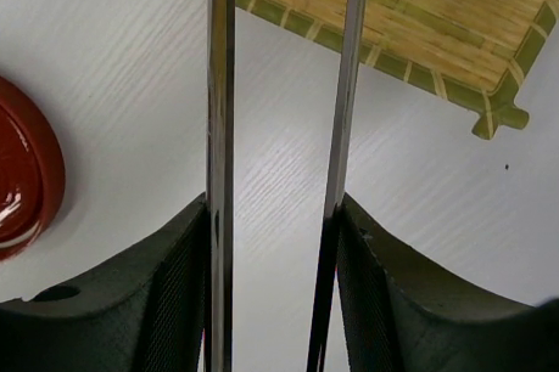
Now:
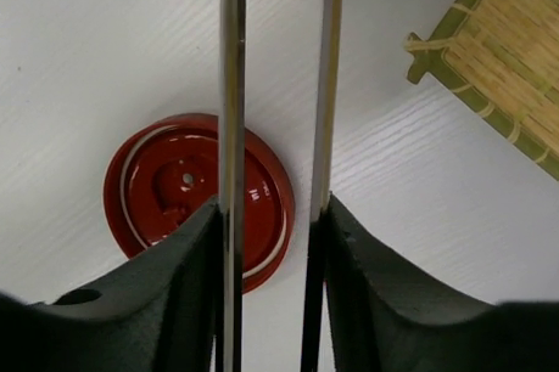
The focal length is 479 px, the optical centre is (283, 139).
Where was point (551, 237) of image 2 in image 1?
[309, 97]
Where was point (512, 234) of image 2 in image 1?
[271, 104]
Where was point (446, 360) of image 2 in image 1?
on the gripper
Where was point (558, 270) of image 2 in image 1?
[332, 132]
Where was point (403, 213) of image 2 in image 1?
[159, 113]
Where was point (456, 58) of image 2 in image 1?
out of view
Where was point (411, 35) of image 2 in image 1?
out of view
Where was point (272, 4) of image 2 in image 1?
out of view
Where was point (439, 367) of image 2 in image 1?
on the gripper
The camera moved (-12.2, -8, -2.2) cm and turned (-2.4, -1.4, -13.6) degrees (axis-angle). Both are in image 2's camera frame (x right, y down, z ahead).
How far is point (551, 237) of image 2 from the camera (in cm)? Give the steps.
Match in image 1: (309, 97)
Lens distortion: small
Without the rotation = (309, 97) rotated by (2.4, 1.4, 13.6) degrees = (332, 86)
Shift in x = 332 - 551 = -219 px
Pixels from centre = 332 - 283 = 49 px
Depth = (focal length × move right - pixels from centre × move ahead) / shift = (479 × (-12.2) - 49 × (-2.2)) / (-219) = (-5843.8 - (-107.8)) / (-219) = -5736 / (-219) = 26.2 cm
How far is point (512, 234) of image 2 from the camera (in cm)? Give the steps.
Match in image 1: (271, 104)
Lens distortion: small
Without the rotation = (271, 104) rotated by (2.4, 1.4, 13.6) degrees = (294, 83)
Shift in x = 294 - 512 = -218 px
Pixels from centre = 294 - 283 = 11 px
Depth = (focal length × move right - pixels from centre × move ahead) / shift = (479 × (-12.2) - 11 × (-2.2)) / (-218) = (-5843.8 - (-24.2)) / (-218) = -5819.6 / (-218) = 26.7 cm
